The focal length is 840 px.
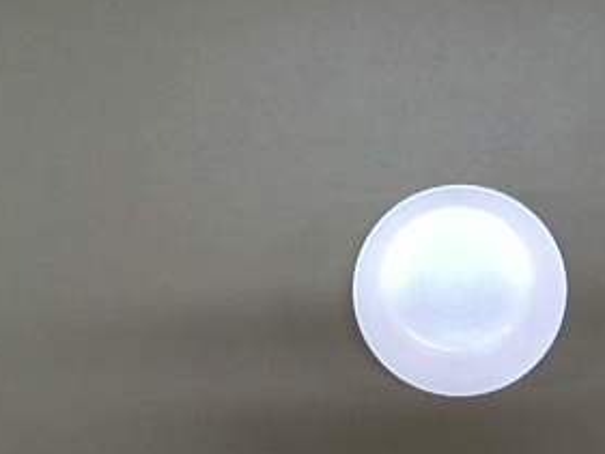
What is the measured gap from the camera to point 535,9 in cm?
50.3

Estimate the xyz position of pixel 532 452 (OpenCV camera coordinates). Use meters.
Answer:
(0.146, 0.143, 0.518)

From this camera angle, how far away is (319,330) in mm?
531

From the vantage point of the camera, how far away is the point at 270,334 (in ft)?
1.759

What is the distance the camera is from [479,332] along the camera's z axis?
51.8cm

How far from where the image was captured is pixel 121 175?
1.783 ft

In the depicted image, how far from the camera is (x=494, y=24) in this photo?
0.507 meters

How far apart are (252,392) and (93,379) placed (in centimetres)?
10.5

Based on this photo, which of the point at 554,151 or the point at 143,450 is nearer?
the point at 554,151

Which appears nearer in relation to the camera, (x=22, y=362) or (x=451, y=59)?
(x=451, y=59)

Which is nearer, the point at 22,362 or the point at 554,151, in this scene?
the point at 554,151

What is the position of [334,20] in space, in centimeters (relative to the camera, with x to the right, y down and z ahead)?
(2.1, -12.8, 52.0)

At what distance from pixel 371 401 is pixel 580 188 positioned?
0.615 feet

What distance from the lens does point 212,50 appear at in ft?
1.742

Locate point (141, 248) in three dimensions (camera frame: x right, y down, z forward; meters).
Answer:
(-0.102, 0.014, 0.544)

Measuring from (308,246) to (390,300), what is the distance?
0.062 meters

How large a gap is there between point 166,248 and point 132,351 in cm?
7.1

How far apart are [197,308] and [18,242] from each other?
0.124m

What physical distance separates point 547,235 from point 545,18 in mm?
134

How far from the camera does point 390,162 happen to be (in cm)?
51.9

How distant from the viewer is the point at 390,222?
1.707 ft
